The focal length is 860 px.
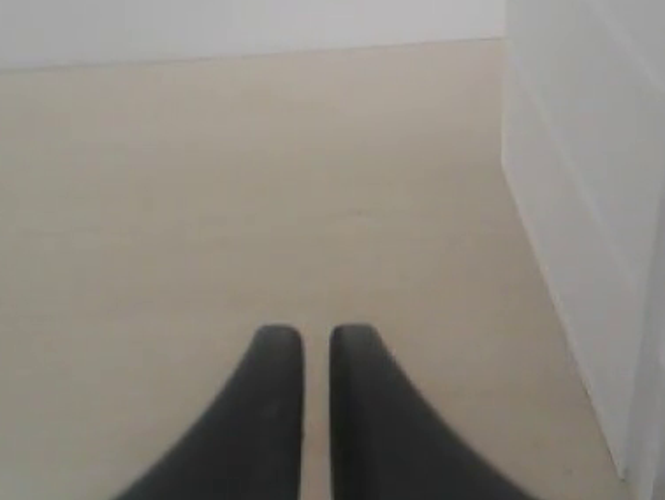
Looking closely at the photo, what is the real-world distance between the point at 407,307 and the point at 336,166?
133 mm

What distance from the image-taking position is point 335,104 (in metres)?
0.572

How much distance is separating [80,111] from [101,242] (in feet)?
0.555

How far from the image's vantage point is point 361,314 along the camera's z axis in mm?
401

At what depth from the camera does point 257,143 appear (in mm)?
540

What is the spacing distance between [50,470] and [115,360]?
6.1cm

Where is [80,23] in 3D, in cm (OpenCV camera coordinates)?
(-19.0, -17.0, 64.2)

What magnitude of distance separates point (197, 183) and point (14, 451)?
200mm

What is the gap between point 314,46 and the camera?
2.127 feet

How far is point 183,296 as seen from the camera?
423mm

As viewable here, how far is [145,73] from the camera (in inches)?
25.28

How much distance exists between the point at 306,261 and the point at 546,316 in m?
0.120

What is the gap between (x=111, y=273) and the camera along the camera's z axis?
1.456ft

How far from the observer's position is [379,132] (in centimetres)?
53.6

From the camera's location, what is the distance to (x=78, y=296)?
1.411ft

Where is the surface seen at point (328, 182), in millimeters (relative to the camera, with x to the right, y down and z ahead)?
(-3, -39, 497)

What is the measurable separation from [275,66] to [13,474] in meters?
0.374

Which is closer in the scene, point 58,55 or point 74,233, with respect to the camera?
point 74,233

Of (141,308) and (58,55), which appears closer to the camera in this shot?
(141,308)

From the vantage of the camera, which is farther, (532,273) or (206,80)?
(206,80)

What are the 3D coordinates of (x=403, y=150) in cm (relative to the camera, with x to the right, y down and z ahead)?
(4.3, -6.0, 51.6)
